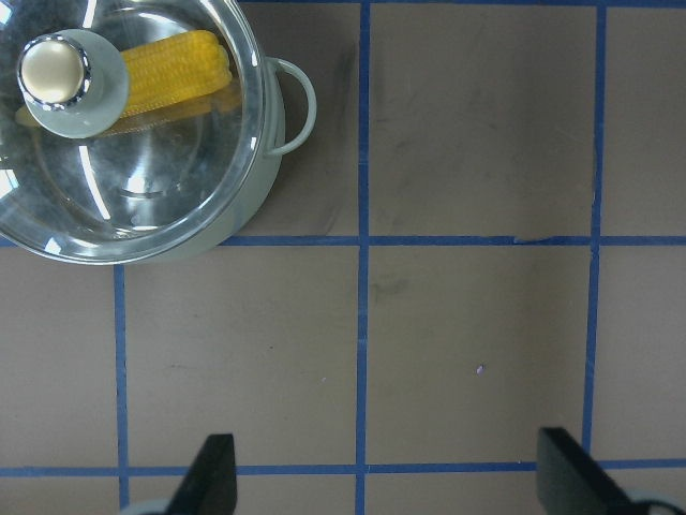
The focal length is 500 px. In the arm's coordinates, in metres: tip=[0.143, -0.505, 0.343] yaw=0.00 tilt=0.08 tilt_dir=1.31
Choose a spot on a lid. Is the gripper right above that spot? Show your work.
Lid: pixel (139, 182)
Going straight down, the gripper lands at: (352, 311)
Error right in the picture ≈ -0.169 m
Error up in the picture ≈ 0.118 m
Picture right, in the arm's axes = (cos(yaw), sin(yaw)) = (cos(0.00), sin(0.00)) = (1.000, 0.000)
Picture up, in the arm's axes = (-sin(yaw), cos(yaw)) = (0.000, 1.000)
Move = error right × picture right + error up × picture up = -0.169 × (1.000, 0.000) + 0.118 × (0.000, 1.000) = (-0.169, 0.118) m
Target = tip + move = (0.143, -0.505) + (-0.169, 0.118) = (-0.026, -0.387) m
Distance to move = √((-0.169)² + 0.118²) = 0.206 m
Lined up (within 0.02 m)? 0.206 ≥ 0.02, so no
